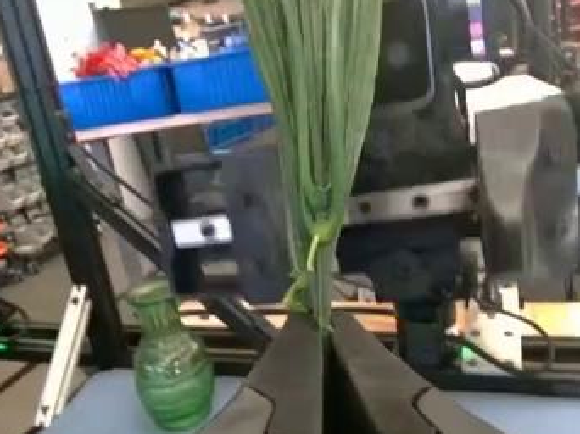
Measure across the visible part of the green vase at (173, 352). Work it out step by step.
Real span ≈ 6.4 cm
Endpoints: (135, 372), (198, 340)
Span in the image = √((198 - 135)² + (372 - 340)²) = 71 px
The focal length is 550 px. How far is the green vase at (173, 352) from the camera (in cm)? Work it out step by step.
Distance from the camera = focal length × real span / span in the image = 550 × 6.4 / 71 = 49.6 cm
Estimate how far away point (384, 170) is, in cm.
19.5
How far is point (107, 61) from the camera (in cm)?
222.7
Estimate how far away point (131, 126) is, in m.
2.270
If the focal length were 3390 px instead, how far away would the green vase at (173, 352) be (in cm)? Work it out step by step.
Distance from the camera = focal length × real span / span in the image = 3390 × 6.4 / 71 = 305.6 cm
